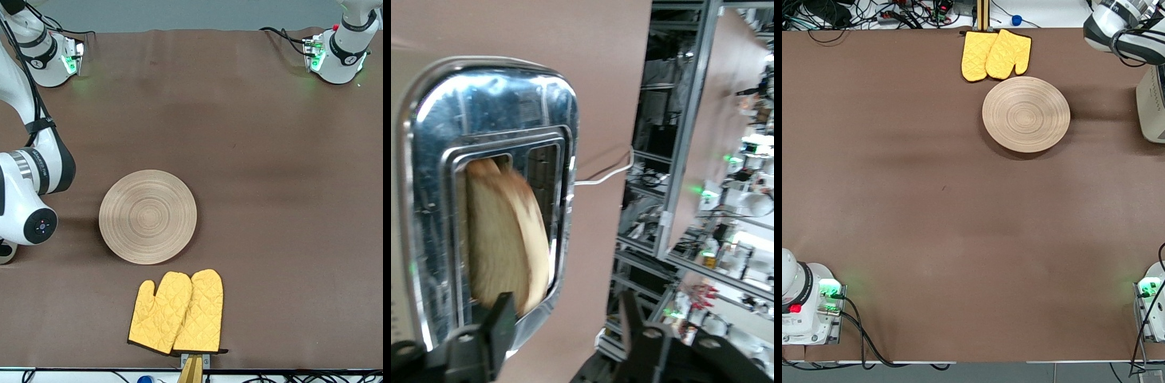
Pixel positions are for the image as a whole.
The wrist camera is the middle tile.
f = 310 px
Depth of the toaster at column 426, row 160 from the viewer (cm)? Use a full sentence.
Seen from the camera, the toaster at column 426, row 160 lies at a depth of 15.9 centimetres.

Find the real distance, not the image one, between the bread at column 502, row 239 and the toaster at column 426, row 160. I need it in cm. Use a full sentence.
The Euclidean distance from the bread at column 502, row 239 to the toaster at column 426, row 160 measures 6.6 centimetres.

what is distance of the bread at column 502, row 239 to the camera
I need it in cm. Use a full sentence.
The bread at column 502, row 239 lies at roughly 19.5 centimetres from the camera.

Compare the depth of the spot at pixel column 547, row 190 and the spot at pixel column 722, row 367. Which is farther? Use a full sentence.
Given the spot at pixel column 547, row 190 and the spot at pixel column 722, row 367, the farther one from the lens is the spot at pixel column 547, row 190.

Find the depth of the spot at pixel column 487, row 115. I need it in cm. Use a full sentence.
The camera sees the spot at pixel column 487, row 115 at a depth of 17.9 centimetres.

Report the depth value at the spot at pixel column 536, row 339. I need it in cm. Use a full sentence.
The spot at pixel column 536, row 339 appears at a camera distance of 68.7 centimetres.

